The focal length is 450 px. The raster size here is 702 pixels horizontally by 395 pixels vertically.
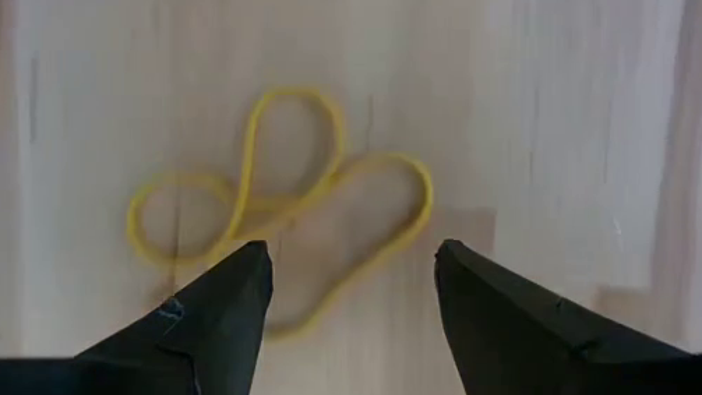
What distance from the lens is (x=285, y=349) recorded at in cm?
13.3

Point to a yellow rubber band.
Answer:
(278, 204)

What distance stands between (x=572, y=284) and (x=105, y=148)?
13.8 cm

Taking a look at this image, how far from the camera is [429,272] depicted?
0.132m

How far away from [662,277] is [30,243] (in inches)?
7.16

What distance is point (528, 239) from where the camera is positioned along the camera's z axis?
0.131 metres

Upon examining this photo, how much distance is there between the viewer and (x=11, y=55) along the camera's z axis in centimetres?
12.0

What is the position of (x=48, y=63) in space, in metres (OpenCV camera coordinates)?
(-0.085, -0.038, 0.121)

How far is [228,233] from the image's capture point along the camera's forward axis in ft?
0.420

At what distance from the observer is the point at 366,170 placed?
12.7 centimetres

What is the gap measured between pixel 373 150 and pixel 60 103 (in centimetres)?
9.0

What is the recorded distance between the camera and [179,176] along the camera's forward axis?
12.6 cm

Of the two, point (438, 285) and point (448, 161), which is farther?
point (448, 161)

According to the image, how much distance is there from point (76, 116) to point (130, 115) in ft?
0.052

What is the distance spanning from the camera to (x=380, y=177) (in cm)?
12.8

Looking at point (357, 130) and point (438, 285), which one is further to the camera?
point (357, 130)

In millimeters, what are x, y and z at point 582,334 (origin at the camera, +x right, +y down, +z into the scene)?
(33, 19, 67)

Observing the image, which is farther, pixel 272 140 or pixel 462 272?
pixel 272 140
